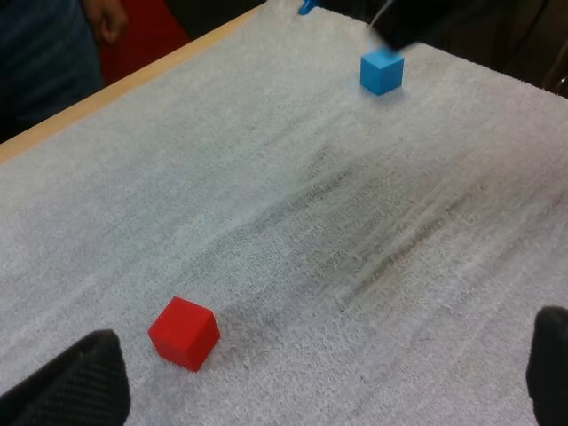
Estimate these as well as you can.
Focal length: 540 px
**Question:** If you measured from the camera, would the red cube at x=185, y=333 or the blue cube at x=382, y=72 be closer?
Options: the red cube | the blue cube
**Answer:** the red cube

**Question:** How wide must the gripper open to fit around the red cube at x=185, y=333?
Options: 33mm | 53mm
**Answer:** 53mm

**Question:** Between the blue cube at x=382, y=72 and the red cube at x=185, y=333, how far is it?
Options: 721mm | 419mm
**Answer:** 419mm

